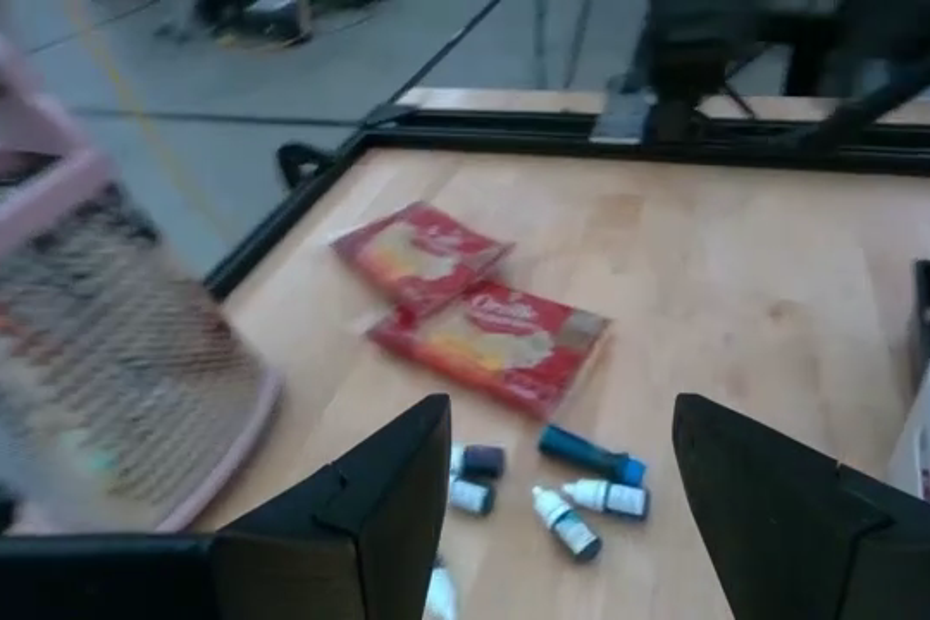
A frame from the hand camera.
Measured at the fingertips, my distance to the red snack packet at (422, 257) is 389 millimetres.
